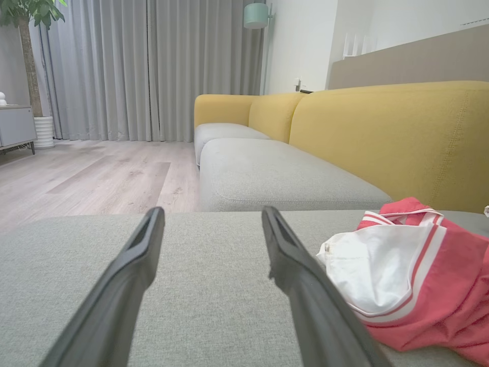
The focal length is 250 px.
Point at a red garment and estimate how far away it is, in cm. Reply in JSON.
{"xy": [472, 316], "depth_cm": 20.2}
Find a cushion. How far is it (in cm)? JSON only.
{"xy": [257, 172], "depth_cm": 81.7}
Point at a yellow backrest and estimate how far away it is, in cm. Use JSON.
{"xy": [434, 139], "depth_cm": 67.5}
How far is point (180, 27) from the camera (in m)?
3.291
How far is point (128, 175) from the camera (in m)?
2.011
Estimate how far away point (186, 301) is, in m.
0.260
